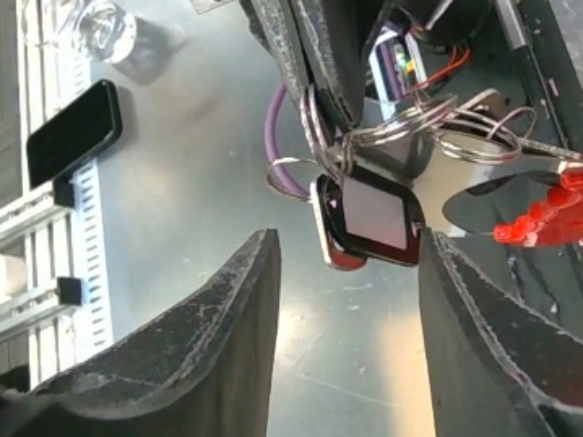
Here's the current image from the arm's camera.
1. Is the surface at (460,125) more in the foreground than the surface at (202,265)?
yep
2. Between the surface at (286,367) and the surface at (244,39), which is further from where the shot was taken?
surface at (244,39)
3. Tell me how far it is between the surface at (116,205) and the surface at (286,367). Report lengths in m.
0.274
